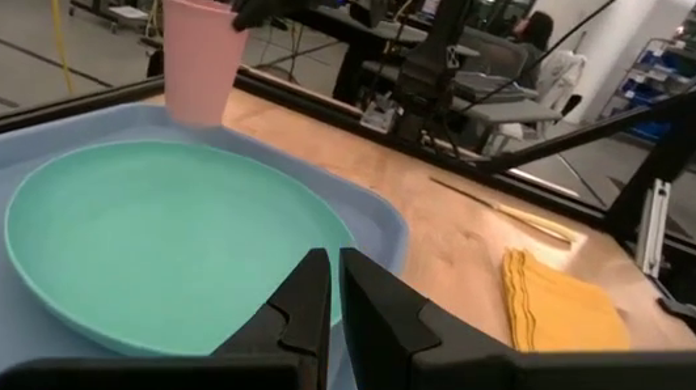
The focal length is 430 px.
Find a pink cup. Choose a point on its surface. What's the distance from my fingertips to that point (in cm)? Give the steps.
Where the fingertips would meet: pixel (329, 262), depth ≈ 11.0 cm
Pink cup: pixel (203, 45), depth ≈ 36.4 cm
Ahead = object depth − fingertip depth = 36.4 − 11.0 = 25.4 cm
Right of the fingertips ≈ -8.5 cm
Down from the fingertips ≈ -14.3 cm
Total distance = √(ahead² + right² + down²) = √(25.4² + (-8.5)² + (-14.3)²) = 30.4 cm
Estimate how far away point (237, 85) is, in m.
0.83
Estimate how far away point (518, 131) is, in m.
2.22
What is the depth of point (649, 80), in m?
4.75
